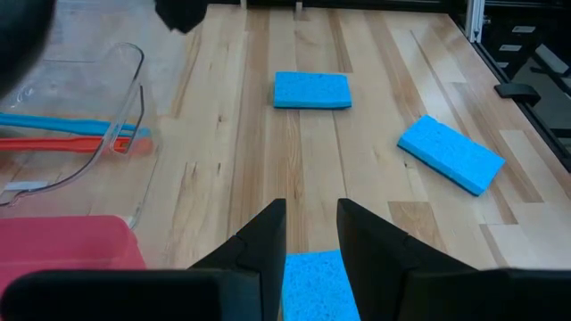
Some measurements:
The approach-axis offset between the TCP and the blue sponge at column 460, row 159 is 20 cm.
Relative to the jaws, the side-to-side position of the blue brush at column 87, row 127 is 23 cm left.
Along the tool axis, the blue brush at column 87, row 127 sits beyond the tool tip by 21 cm.
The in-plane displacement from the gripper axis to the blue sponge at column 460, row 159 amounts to 18 cm right and 5 cm down.
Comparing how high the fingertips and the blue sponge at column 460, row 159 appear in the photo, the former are lower.
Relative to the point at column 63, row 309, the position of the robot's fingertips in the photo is higher.
